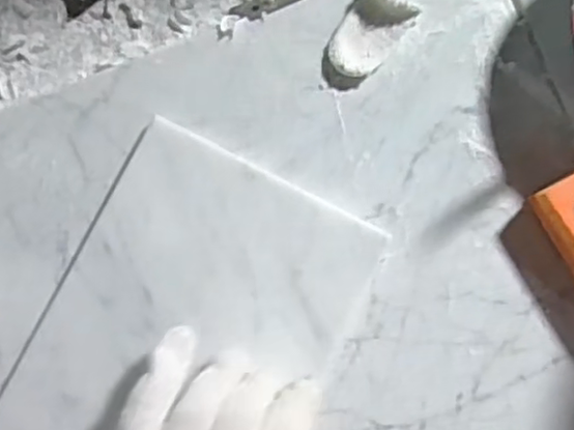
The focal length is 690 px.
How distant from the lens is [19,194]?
39.3cm

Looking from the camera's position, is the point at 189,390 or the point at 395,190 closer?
the point at 189,390

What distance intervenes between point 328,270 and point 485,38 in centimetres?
17.0

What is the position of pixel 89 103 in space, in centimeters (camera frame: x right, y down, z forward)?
(-11.5, -6.5, 40.2)

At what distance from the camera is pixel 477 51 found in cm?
41.6

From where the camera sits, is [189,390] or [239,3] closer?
[189,390]

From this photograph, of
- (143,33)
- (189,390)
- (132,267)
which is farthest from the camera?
(143,33)

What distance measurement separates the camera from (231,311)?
1.242ft

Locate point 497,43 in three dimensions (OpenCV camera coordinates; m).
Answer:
(0.127, -0.103, 0.418)

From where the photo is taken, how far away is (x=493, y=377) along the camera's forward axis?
393mm

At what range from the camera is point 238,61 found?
41.1 cm

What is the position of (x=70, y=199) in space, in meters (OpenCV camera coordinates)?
(-0.124, -0.009, 0.395)

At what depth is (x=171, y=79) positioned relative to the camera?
407 mm

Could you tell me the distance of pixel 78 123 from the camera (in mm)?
401

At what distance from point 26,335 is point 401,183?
0.23 m

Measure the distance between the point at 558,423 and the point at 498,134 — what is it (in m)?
0.17

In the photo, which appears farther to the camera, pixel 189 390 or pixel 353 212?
pixel 353 212

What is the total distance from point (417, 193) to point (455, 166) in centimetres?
2.9

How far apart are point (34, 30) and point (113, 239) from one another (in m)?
0.14

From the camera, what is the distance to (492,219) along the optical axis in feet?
1.33

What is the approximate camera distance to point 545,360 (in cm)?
39.7

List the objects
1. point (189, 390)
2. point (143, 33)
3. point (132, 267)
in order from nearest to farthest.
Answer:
point (189, 390)
point (132, 267)
point (143, 33)

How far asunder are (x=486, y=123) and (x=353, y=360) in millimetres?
161
